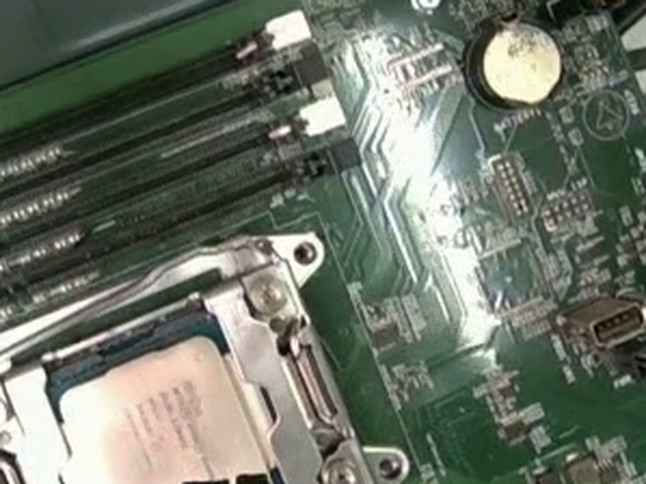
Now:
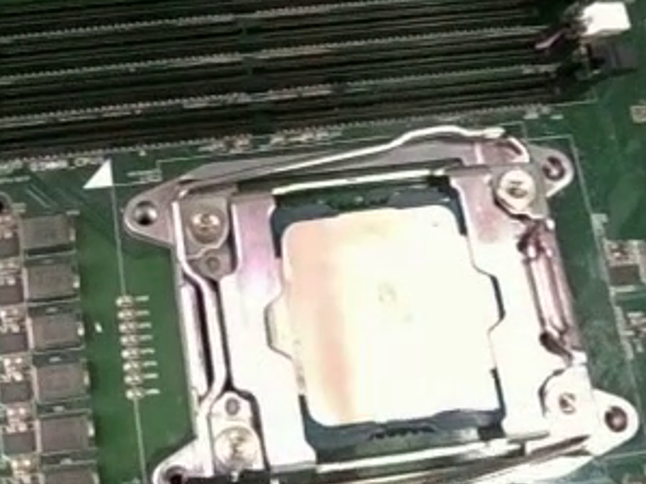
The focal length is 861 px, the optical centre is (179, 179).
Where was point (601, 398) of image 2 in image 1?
[376, 455]
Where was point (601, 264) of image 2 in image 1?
[363, 330]
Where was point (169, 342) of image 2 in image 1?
out of view
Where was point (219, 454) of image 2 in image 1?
out of view
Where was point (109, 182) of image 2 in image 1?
out of view
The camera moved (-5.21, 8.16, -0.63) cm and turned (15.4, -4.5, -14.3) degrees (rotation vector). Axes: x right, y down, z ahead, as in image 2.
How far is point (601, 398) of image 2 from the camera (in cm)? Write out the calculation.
In image 1: (376, 455)
Lens distortion: small
Corrected for the turn = (376, 455) rotated by (-15.4, 4.5, 14.3) degrees = (363, 808)
Disparity in y = 808 - 398 = 410 px
Pixels from centre = 808 - 179 = 629 px
Depth = (focal length · move down - pixels from centre · move ahead) / disparity = (861 · 8.16 - 629 · (-0.63)) / 410 = (7025.76 - (-396.27)) / 410 = 7422.03 / 410 = 18.1 cm
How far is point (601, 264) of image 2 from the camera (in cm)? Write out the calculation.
In image 1: (363, 330)
Lens distortion: small
Corrected for the turn = (363, 330) rotated by (-15.4, 4.5, 14.3) degrees = (377, 647)
Disparity in y = 647 - 264 = 383 px
Pixels from centre = 647 - 179 = 468 px
Depth = (focal length · move down - pixels from centre · move ahead) / disparity = (861 · 8.16 - 468 · (-0.63)) / 383 = (7025.76 - (-294.84)) / 383 = 7320.6 / 383 = 19.1 cm
